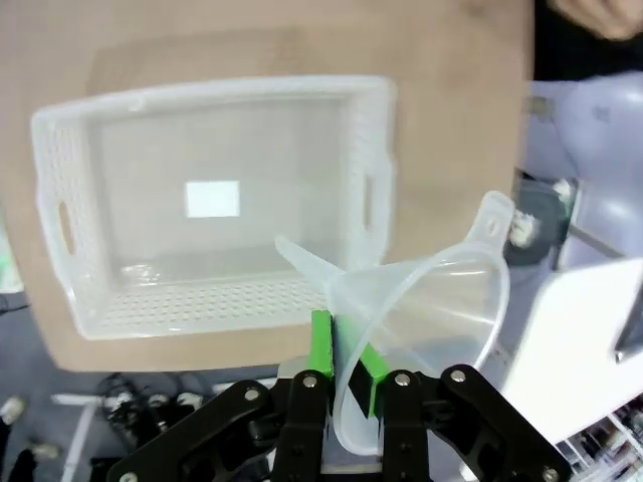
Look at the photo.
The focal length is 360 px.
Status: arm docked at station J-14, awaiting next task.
Q: distance the white basket at (202, 291) and the point at (307, 78)
[inches] Format: JSON
A: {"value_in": 9.3}
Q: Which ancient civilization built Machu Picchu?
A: The Inca
Q: The white basket at (202, 291) is less than 20 in from camera, true? Format: JSON
A: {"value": true}
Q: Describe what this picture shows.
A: A black gripper with green pads holds a clear plastic funnel beside a white basket on a light brown tabletop.
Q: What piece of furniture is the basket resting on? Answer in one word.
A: Table
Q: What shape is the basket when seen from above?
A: The basket is roughly rectangular with rounded corners.
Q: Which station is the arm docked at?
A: Station J-14
